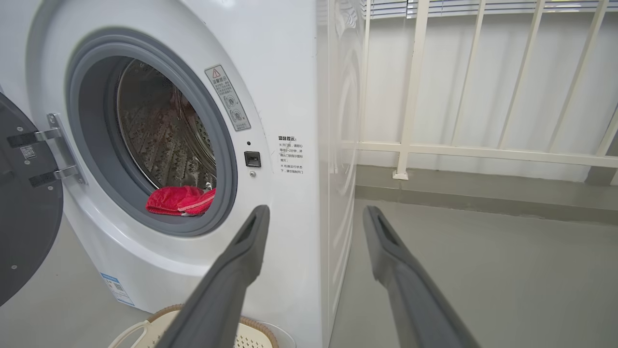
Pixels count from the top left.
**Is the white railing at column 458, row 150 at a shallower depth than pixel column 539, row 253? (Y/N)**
N.

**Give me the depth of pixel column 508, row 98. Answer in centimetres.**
Relative to the camera, pixel column 508, row 98 sits at a depth of 93.7 cm.

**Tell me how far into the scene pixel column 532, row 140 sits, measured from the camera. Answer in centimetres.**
The camera is separated from pixel column 532, row 140 by 97.8 cm.

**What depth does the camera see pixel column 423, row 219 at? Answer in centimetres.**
Along the camera's viewing axis, pixel column 423, row 219 is 95.1 cm out.

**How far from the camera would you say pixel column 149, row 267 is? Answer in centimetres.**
The depth of pixel column 149, row 267 is 47.5 cm.

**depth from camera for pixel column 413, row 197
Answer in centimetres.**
From the lens, pixel column 413, row 197 is about 103.7 cm away.

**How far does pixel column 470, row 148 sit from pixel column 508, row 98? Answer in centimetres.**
The actual distance between pixel column 508, row 98 and pixel column 470, row 148 is close to 24.0 cm.

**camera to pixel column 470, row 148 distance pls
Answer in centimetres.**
The camera is separated from pixel column 470, row 148 by 100.6 cm.

